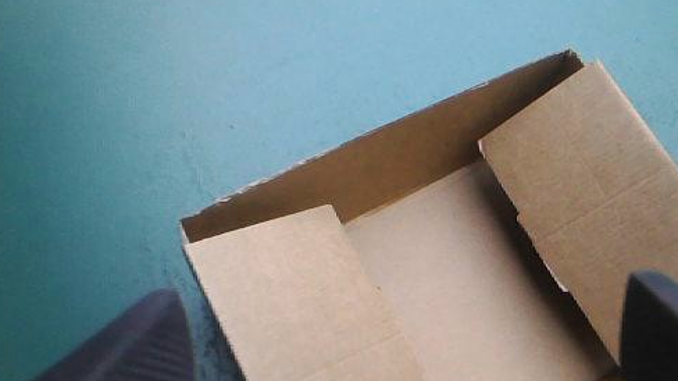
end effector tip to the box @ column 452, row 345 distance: 0.370 meters.
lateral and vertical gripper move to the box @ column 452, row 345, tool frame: 0.038 meters to the right, then 0.221 meters down.
